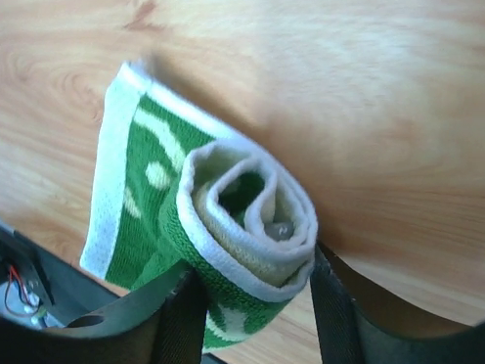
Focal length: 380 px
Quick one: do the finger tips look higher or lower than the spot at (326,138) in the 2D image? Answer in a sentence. In the 2D image, the finger tips appear lower than the spot at (326,138).
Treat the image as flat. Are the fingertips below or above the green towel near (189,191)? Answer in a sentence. The fingertips appear below the green towel near (189,191) in the image.
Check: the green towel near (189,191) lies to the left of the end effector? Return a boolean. True
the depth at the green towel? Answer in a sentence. The depth is 12.1 centimetres.
